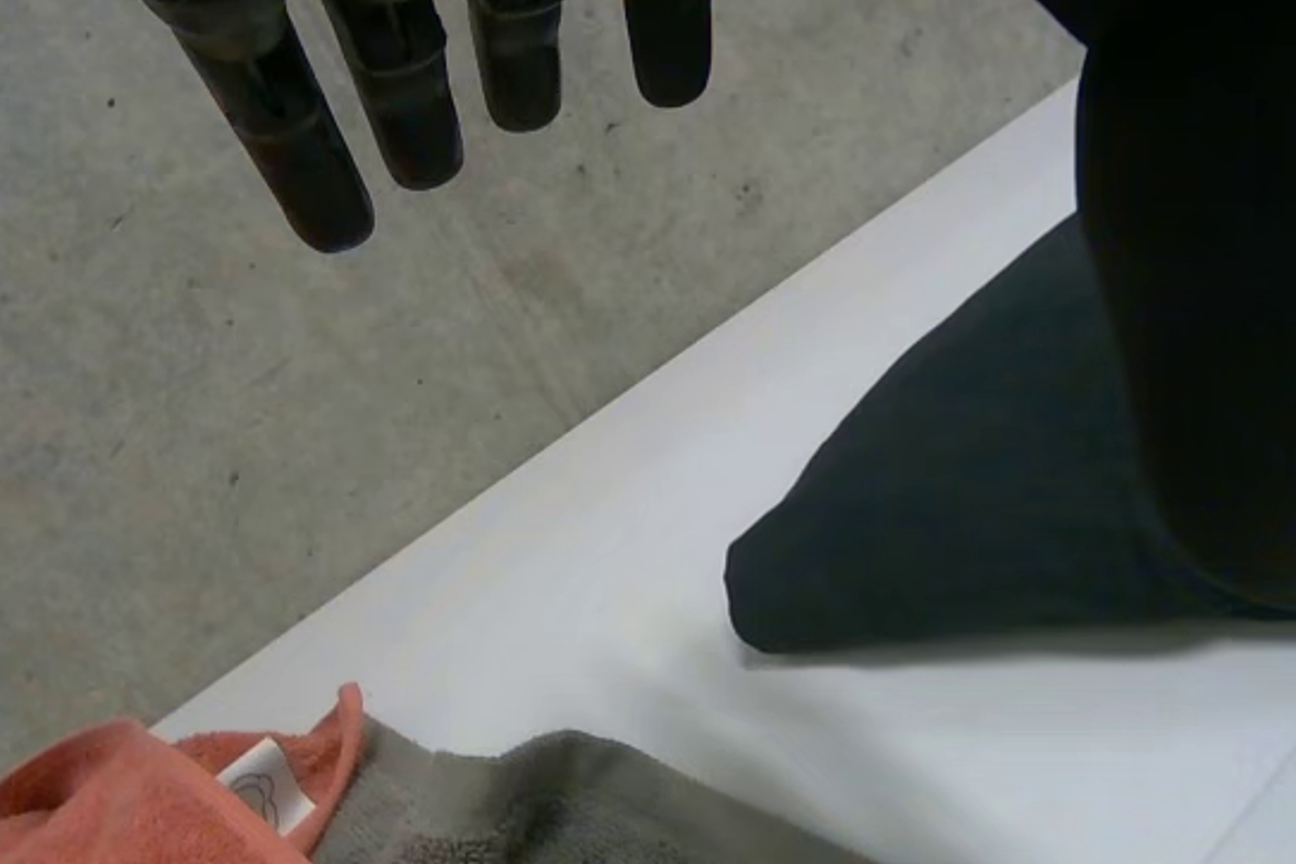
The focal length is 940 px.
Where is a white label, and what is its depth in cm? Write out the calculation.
Pixel: (258, 776)
Edges: (243, 756), (300, 820)
Size in the image = sqrt((300 - 243)^2 + (820 - 756)^2) = 86 px
True size: about 3.1 cm
Distance = focal length * true size / size in the image = 940 * 3.1 / 86 = 33.9 cm
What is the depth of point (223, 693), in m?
0.562
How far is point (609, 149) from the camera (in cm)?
67.9
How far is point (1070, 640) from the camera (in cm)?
25.0
